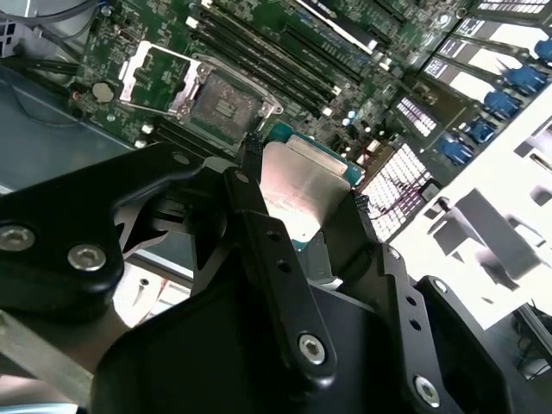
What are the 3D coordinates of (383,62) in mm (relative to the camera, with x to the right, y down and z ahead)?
(87, -114, 271)

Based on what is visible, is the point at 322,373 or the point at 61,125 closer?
the point at 322,373

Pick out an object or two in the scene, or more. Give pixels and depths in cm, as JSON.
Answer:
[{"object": "cpu", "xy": [302, 195], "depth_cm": 15.1}]

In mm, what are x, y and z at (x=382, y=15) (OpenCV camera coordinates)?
(98, -172, 308)

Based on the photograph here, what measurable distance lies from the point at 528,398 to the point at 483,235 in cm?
33.8

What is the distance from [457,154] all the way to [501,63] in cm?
16.0

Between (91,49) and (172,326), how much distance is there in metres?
0.35

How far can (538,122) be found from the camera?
0.675 feet

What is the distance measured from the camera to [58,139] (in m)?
0.33

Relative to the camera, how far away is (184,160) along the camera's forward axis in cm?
10.7

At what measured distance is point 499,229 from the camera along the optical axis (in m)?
0.36

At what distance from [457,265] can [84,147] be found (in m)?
0.50

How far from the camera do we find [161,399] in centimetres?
5.1

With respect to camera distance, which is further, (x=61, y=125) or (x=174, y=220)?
(x=61, y=125)

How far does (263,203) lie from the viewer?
0.10m

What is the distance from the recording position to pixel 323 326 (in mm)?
68

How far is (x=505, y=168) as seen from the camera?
1.317 ft

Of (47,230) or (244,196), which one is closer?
(47,230)
